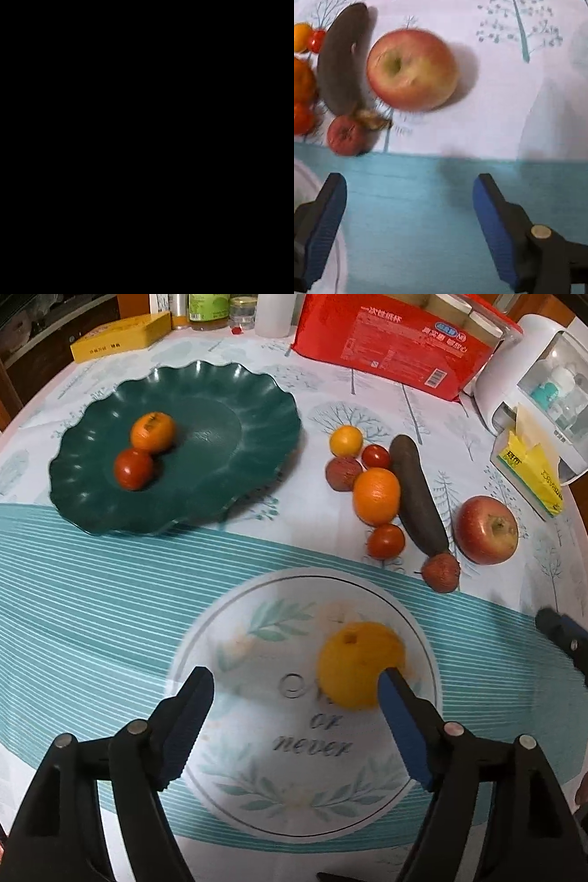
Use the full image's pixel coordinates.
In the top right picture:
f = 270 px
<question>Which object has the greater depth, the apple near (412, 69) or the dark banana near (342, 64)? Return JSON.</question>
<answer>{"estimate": "dark banana"}</answer>
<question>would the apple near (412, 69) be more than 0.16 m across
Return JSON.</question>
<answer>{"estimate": false}</answer>
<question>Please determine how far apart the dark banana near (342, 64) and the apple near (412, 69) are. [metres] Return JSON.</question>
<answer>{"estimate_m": 0.082}</answer>
